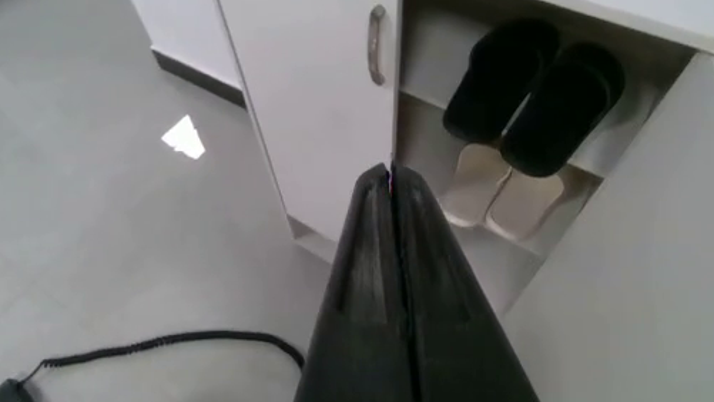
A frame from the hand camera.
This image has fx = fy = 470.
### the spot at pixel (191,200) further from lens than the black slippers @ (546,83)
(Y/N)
Y

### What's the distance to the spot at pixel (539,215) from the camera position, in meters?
Approximately 0.75 m

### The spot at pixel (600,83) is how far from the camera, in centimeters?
Approximately 55 cm

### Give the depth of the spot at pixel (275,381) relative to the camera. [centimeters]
Approximately 112 cm

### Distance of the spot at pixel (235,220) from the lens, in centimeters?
Approximately 135 cm

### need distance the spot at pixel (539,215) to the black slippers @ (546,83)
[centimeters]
Approximately 25 cm

